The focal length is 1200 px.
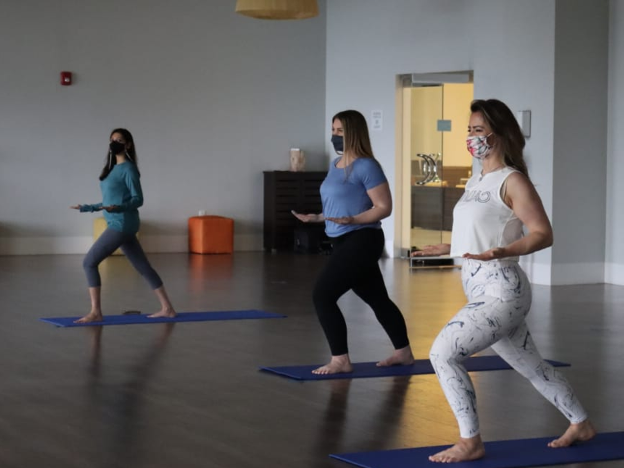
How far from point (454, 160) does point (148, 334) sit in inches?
314

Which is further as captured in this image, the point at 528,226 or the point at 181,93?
the point at 181,93

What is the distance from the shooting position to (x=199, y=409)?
6.19 m

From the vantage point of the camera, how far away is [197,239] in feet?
56.1

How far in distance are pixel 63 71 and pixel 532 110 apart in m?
6.71

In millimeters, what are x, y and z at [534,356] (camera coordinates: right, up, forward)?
(956, -529, 5141)

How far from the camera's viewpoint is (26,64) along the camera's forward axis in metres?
16.3

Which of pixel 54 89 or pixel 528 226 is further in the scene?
pixel 54 89

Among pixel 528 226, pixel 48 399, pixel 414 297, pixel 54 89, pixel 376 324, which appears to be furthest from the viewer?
pixel 54 89

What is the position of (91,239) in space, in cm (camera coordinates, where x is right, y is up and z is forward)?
(-304, -8, 1674)

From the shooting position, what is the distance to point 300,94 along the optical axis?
59.7ft

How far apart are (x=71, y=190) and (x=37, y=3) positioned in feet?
8.35

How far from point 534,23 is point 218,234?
19.4 feet

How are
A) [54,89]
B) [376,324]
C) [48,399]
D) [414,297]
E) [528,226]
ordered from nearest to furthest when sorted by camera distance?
[528,226], [48,399], [376,324], [414,297], [54,89]

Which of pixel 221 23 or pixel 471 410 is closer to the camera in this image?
pixel 471 410

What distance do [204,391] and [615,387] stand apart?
7.80 feet

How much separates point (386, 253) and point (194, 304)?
6322 mm

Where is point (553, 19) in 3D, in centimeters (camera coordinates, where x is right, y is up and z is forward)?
(262, 233, 1297)

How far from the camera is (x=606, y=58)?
13.3m

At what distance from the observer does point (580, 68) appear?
43.1ft

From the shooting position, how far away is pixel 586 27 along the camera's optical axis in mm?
13131

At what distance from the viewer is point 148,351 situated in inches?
319

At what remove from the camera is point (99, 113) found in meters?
16.8
